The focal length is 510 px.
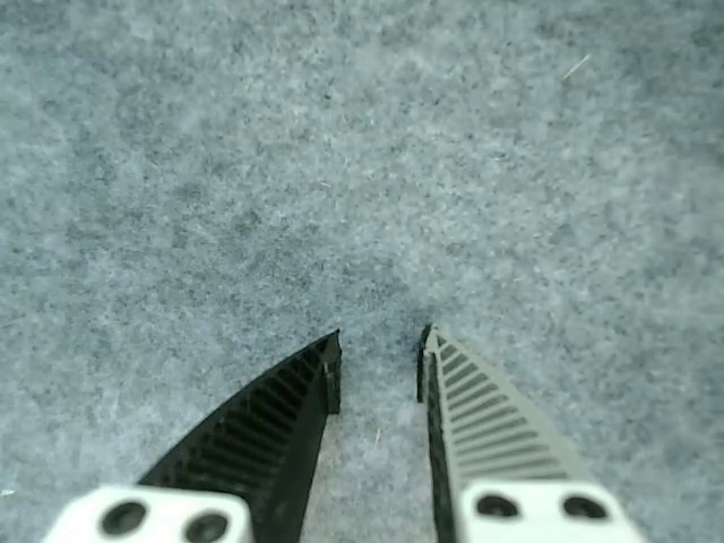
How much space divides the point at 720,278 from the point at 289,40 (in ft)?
0.370

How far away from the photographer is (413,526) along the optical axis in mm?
128

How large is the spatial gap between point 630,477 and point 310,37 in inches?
5.05

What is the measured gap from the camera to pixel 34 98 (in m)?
0.125

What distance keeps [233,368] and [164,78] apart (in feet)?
0.235

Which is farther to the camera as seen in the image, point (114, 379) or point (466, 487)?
point (114, 379)

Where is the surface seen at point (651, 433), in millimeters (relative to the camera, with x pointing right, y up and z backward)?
(69, -39, -122)

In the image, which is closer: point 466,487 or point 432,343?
point 466,487

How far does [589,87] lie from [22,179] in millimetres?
137

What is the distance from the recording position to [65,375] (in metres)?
0.132

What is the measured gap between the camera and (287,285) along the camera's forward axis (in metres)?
0.124

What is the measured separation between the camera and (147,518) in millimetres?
71

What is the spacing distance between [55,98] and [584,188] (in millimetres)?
127

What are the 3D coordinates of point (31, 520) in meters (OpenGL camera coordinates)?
(-0.088, -0.067, -0.135)

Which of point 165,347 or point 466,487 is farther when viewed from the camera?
point 165,347

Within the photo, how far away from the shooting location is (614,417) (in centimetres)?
12.2

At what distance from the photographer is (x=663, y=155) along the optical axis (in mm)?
115

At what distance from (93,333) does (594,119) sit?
0.131 metres

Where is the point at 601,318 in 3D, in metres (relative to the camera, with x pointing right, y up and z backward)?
(0.056, -0.012, -0.120)

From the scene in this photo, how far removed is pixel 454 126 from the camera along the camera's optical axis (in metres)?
0.118

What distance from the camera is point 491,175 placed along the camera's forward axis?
0.388 feet
